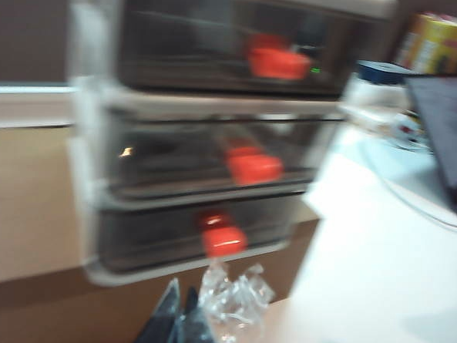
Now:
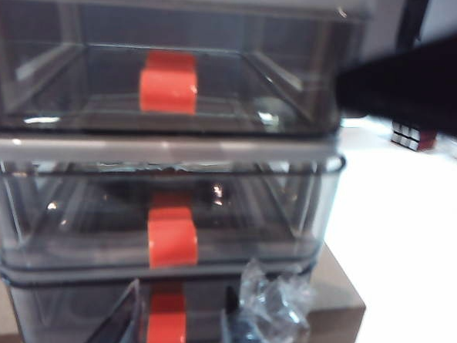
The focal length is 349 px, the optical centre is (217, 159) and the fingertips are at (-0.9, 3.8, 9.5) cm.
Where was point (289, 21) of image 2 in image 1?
[334, 18]
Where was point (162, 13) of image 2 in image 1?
[267, 7]
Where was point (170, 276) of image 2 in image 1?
[232, 198]
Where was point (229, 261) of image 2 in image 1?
[264, 187]
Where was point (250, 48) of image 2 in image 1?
[302, 34]
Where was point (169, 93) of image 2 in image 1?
[278, 64]
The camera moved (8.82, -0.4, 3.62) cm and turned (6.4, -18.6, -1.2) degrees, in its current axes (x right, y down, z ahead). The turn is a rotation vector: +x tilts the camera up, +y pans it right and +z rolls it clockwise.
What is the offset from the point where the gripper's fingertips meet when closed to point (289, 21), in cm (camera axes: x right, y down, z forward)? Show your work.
In image 1: (334, 18)
Lens distortion: small
Without the rotation = (334, 18) rotated by (-6.4, 18.6, 1.2) degrees = (476, 45)
Disparity in x = 476 − 289 = 187 px
Pixels from centre = 476 − 217 = 259 px
Depth = (focal length × move right − pixels from centre × move ahead) / disparity = (349 × 8.82 − 259 × 3.62) / 187 = (3078.18 − 937.58) / 187 = 2140.6 / 187 = 11.4 cm
Right of the camera = (x − centre x) × depth / focal length = (289 − 217) × 11.4 / 349 = 2.4 cm
Down from the camera = (y − centre y) × depth / focal length = (21 − 159) × 11.4 / 349 = -4.5 cm
From the fingertips = (right, down, depth) − fingertips = (2.4, -4.5, 11.4) − (-0.9, 3.8, 9.5) = (3.3, -8.3, 1.9) cm
Between the fingers? no
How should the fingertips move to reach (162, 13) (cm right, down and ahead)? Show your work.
In image 1: (267, 7)
Lens distortion: small
Without the rotation = (267, 7) rotated by (-6.4, 18.6, 1.2) degrees = (391, 41)
Disparity in x = 391 − 162 = 229 px
Pixels from centre = 391 − 217 = 174 px
Depth = (focal length × move right − pixels from centre × move ahead) / disparity = (349 × 8.82 − 174 × 3.62) / 229 = (3078.18 − 629.88) / 229 = 2448.3 / 229 = 10.7 cm
Right of the camera = (x − centre x) × depth / focal length = (162 − 217) × 10.7 / 349 = -1.7 cm
Down from the camera = (y − centre y) × depth / focal length = (13 − 159) × 10.7 / 349 = -4.5 cm
From the fingertips = (right, down, depth) − fingertips = (-1.7, -4.5, 10.7) − (-0.9, 3.8, 9.5) = (-0.8, -8.3, 1.2) cm
Between the fingers? no
